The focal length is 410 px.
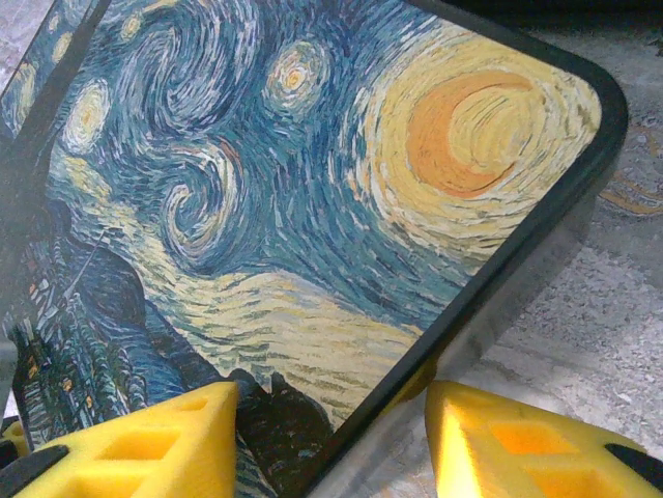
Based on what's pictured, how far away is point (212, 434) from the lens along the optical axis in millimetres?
73

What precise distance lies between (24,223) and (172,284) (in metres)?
0.08

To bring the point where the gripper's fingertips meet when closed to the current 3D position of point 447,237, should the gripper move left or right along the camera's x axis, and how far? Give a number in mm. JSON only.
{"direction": "right", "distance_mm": 20}

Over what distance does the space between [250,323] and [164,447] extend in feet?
0.10

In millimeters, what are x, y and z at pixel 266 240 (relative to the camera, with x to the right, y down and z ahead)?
(-16, -2, 96)

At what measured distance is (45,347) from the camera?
0.13 m

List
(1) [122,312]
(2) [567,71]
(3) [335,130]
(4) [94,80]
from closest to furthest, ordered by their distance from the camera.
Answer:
(2) [567,71] → (3) [335,130] → (1) [122,312] → (4) [94,80]

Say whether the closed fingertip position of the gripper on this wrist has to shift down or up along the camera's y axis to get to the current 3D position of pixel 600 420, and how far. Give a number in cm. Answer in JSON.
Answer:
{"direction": "down", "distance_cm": 1.8}

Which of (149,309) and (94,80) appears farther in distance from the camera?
(94,80)

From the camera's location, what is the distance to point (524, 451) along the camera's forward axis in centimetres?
7.2

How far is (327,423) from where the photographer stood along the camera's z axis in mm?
81

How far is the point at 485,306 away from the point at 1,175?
7.23 inches

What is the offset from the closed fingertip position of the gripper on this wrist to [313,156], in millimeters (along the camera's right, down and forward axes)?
(-6, -57, 0)

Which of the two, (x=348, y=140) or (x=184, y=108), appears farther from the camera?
(x=184, y=108)

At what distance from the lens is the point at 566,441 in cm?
6.6

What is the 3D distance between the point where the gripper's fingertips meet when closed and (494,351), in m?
0.08

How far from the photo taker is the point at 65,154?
140 millimetres

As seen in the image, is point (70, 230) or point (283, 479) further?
point (70, 230)

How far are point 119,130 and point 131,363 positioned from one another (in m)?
0.07

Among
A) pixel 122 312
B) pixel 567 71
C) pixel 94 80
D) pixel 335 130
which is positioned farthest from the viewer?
pixel 94 80

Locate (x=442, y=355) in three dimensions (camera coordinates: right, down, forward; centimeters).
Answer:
(2.1, 2.0, 7.8)

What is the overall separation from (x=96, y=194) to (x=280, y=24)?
0.08 metres

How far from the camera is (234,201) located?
10.3 centimetres

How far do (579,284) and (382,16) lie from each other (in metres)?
0.11

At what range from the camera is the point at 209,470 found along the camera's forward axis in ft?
0.23

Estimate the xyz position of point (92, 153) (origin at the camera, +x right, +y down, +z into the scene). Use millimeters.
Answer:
(-80, -32, 133)

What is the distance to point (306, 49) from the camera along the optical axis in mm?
100
